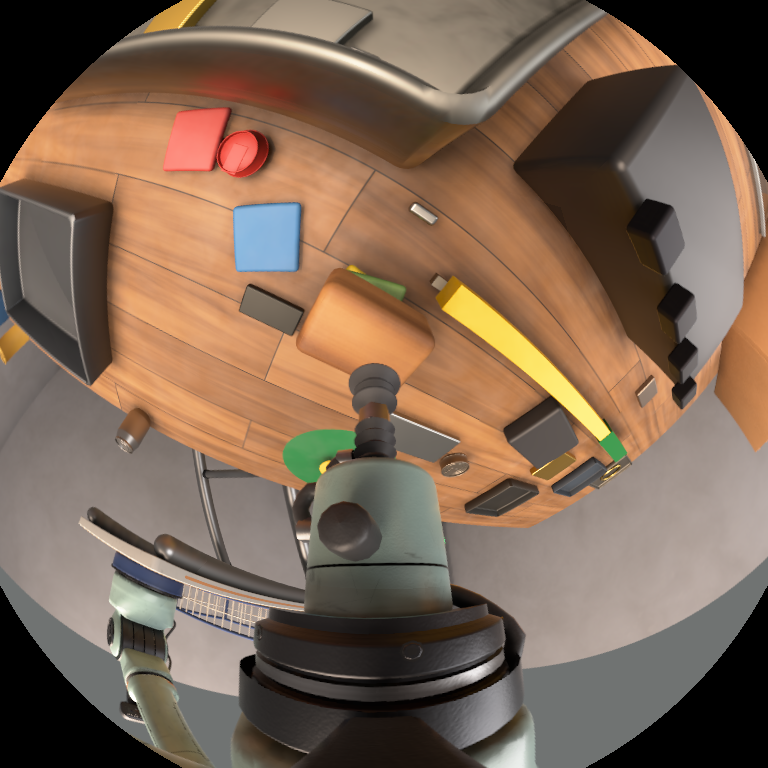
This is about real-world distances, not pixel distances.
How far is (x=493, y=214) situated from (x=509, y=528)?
238.6 centimetres

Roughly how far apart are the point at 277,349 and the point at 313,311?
111 millimetres

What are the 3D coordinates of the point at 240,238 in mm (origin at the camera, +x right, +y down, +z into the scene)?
(-118, -120, 170)

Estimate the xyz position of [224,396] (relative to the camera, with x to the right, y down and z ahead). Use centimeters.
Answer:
(-20.4, 1.6, 29.1)

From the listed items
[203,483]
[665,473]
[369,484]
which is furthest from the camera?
[665,473]

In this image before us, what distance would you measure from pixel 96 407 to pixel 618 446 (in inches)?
109.43

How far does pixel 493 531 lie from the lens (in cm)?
196.0

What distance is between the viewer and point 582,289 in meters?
0.210

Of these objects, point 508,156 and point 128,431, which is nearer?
point 508,156

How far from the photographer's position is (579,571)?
44.18 inches

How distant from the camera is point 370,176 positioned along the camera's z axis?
0.154 metres

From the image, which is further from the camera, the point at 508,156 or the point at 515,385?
the point at 515,385

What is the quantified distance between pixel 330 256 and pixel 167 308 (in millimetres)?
193

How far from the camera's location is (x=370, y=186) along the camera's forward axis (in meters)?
0.159

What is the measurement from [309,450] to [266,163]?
352mm

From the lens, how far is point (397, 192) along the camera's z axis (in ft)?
0.535

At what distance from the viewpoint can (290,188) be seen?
0.155 meters

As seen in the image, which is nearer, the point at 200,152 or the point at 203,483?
the point at 200,152

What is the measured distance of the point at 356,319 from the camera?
0.539 feet

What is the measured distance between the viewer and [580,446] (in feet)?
1.338

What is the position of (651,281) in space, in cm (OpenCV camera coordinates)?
(18.4, -7.1, 10.1)

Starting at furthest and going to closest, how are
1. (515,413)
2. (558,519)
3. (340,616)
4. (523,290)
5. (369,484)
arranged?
(558,519) > (515,413) > (523,290) > (369,484) > (340,616)

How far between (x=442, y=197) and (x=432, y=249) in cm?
4.6
